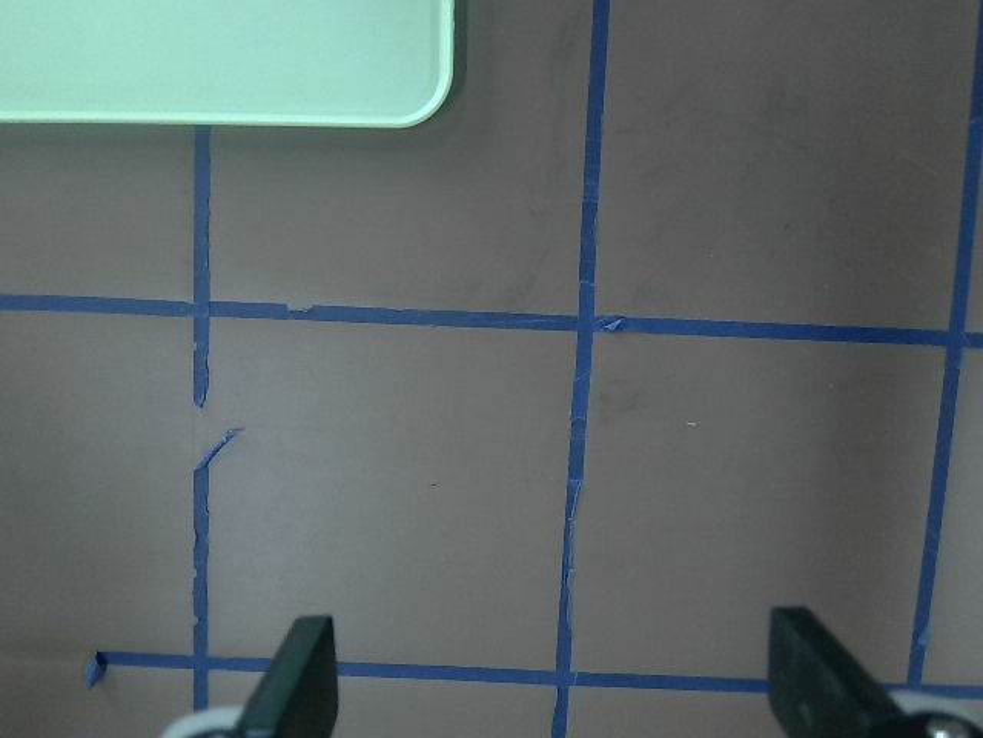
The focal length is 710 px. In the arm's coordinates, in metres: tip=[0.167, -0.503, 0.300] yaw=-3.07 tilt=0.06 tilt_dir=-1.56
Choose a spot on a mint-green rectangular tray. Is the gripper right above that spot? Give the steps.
Mint-green rectangular tray: at (240, 62)
Spot straight below the gripper: (516, 440)
Error right in the picture ≈ -0.162 m
Error up in the picture ≈ 0.238 m
Picture right, in the arm's axes = (cos(yaw), sin(yaw)) = (cos(-3.07), sin(-3.07)) = (-0.997, -0.072)
Picture up, in the arm's axes = (-sin(yaw), cos(yaw)) = (0.072, -0.997)
Move = error right * picture right + error up * picture up = -0.162 * (-0.997, -0.072) + 0.238 * (0.072, -0.997) = (0.179, -0.226) m
Goal = tip + move = (0.167, -0.503) + (0.179, -0.226) = (0.346, -0.729) m
Distance to move = sqrt(0.179^2 + (-0.226)^2) = 0.288 m
Lined up (within 0.02 m)? 0.288 >= 0.02, so no
